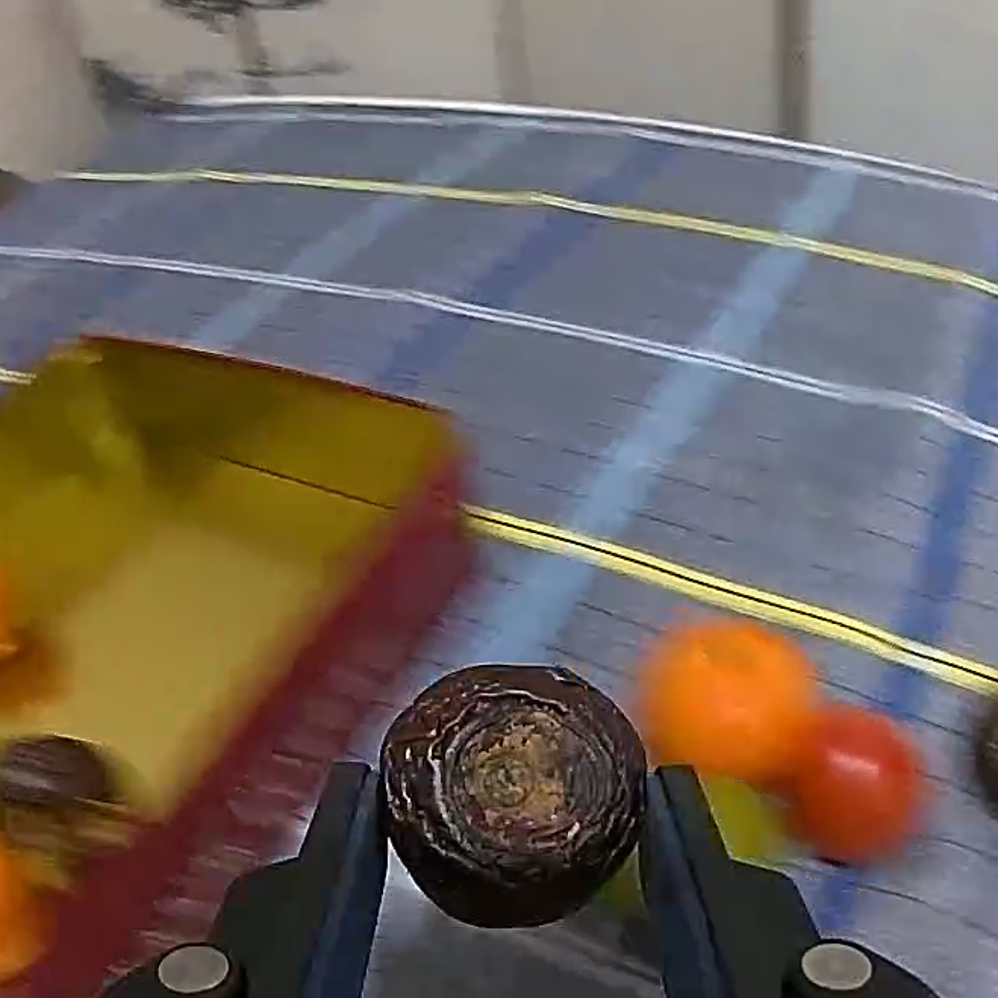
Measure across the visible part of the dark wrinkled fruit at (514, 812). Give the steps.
Physical size ≈ 3.4 cm
Edges: (514, 665), (514, 929)
Apparent size = 929 - 665 = 264 px
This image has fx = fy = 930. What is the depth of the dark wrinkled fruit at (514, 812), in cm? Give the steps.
Depth = focal length · physical size / apparent size = 930 · 3.4 / 264 = 12.0 cm
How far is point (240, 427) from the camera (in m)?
0.30
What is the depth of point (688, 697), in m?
0.20
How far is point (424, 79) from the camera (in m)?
1.20
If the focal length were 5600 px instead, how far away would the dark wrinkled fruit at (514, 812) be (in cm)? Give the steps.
Depth = focal length · physical size / apparent size = 5600 · 3.4 / 264 = 72.1 cm
